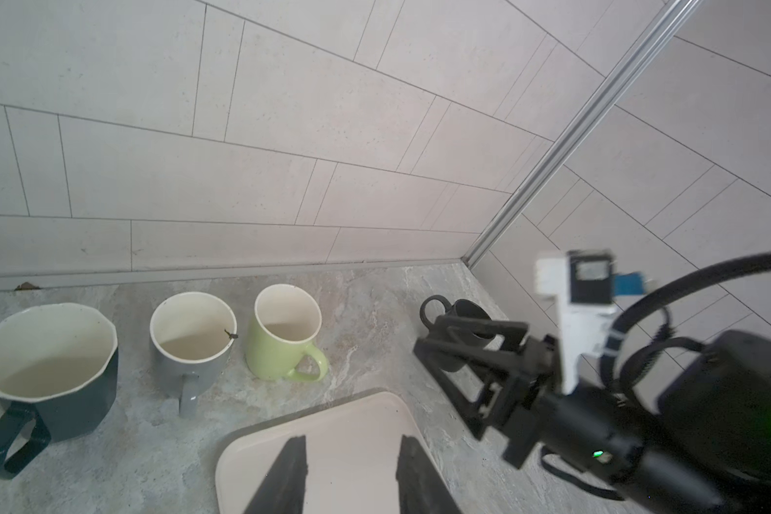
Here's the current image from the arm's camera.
If a laser pointer's dot moved from the light green mug located at (287, 314) to the black mug located at (49, 354) on a screen displaying this picture, would it travel left or right?
Answer:
Left
If someone behind the camera can't find the grey mug located at (192, 326), should I say check to the right or left of the black mug located at (49, 354)?
Answer:
Right
